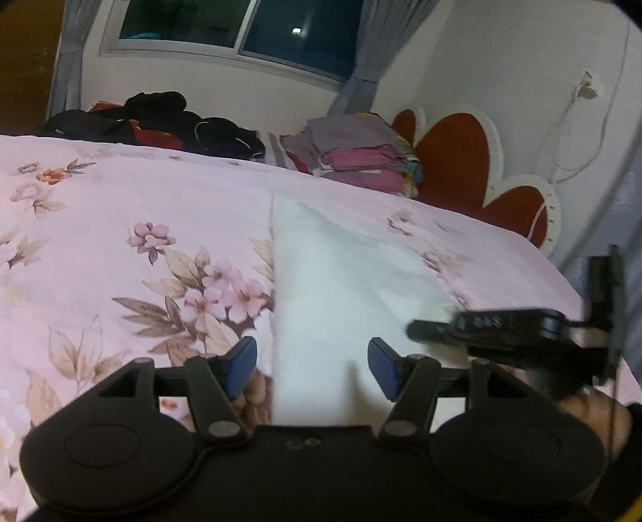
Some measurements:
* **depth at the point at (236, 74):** 150.4 cm
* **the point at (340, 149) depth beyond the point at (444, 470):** 131.0 cm
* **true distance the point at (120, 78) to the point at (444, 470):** 211.6 cm
